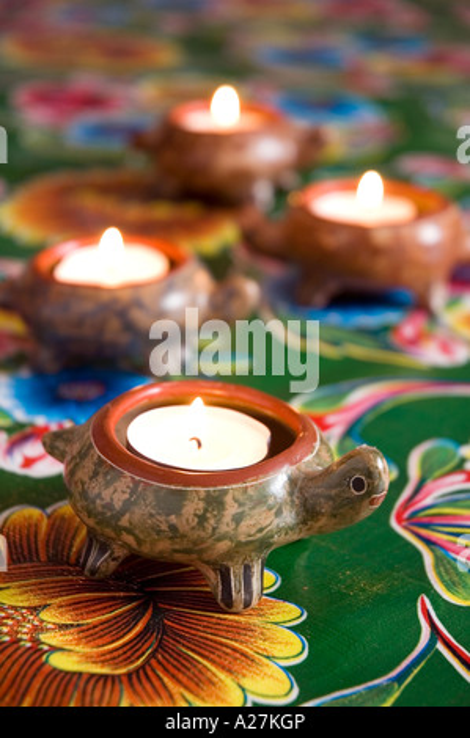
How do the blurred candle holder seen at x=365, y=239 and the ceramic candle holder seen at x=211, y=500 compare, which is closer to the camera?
the ceramic candle holder
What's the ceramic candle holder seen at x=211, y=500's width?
roughly 5.7 centimeters
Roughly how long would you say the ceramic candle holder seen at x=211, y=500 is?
roughly 8.3 centimeters
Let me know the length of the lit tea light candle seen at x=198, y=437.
roughly 3.9 centimeters
